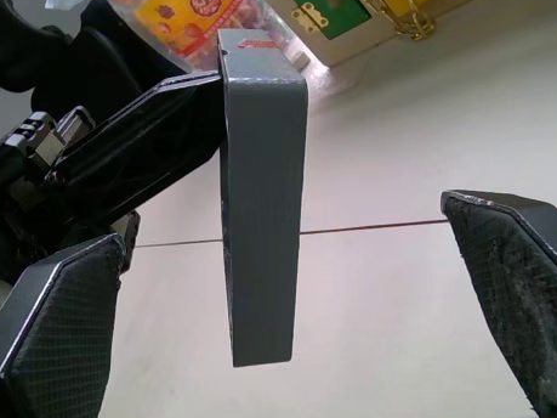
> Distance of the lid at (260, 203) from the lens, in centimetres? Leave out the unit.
9.7
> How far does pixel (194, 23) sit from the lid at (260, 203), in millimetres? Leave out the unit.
448
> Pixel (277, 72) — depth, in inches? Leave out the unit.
3.7
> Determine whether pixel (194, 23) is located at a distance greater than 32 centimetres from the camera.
yes
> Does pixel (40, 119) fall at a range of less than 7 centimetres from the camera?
no
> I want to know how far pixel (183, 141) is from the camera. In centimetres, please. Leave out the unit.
14.0
